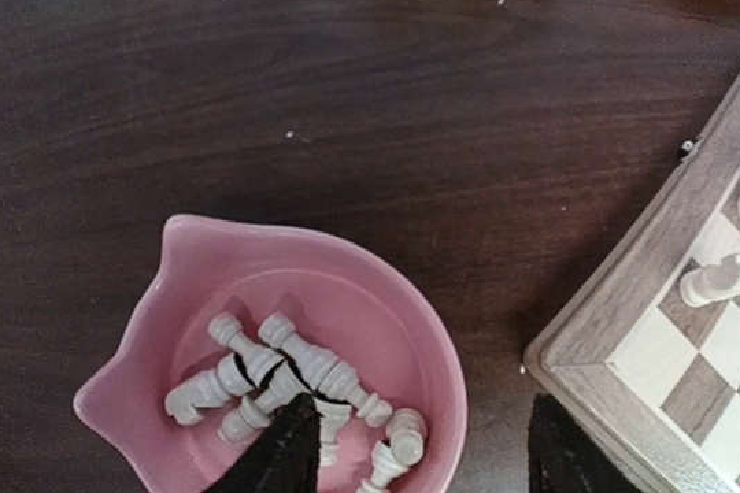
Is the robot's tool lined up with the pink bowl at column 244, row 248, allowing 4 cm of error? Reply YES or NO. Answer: NO
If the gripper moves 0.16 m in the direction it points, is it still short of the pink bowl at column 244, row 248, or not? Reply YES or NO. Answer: NO
